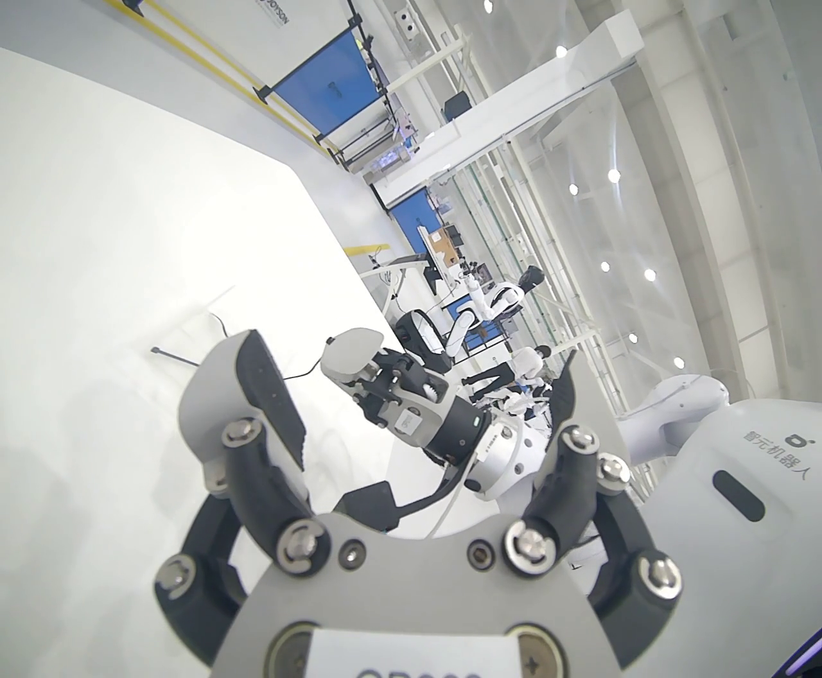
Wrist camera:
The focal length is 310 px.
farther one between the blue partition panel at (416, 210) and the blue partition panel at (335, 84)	The blue partition panel at (416, 210)
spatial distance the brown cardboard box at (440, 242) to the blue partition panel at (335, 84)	207 centimetres
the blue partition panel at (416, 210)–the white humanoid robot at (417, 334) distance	380 centimetres
